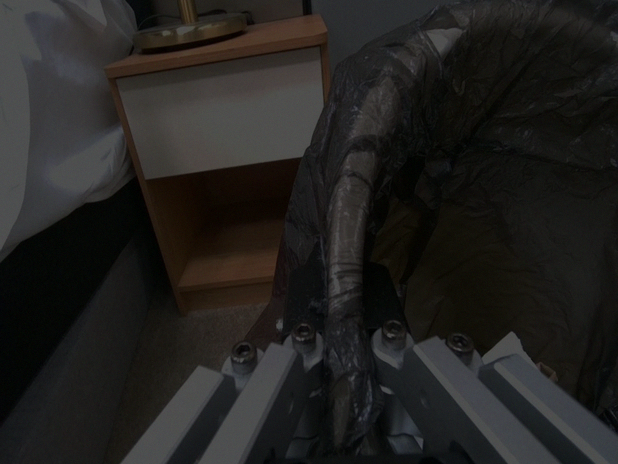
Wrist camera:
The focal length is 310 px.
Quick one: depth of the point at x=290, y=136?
59.3 cm
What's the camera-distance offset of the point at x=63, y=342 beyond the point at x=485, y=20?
31.8 cm
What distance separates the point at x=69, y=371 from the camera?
46.6 cm
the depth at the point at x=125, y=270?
66.1 cm
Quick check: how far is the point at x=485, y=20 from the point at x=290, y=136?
45.6 cm
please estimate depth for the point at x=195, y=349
68.9 cm
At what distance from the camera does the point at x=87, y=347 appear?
51.3 cm
